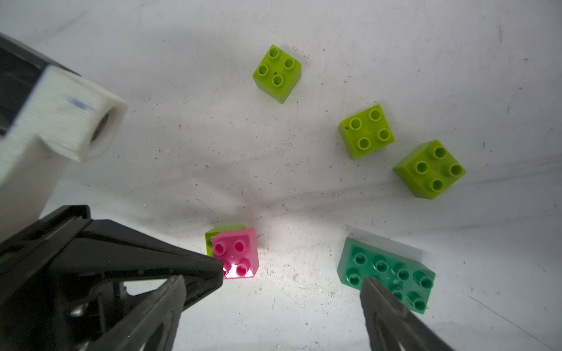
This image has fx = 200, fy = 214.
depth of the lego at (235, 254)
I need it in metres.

about 0.153 m

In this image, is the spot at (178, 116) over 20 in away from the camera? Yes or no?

no

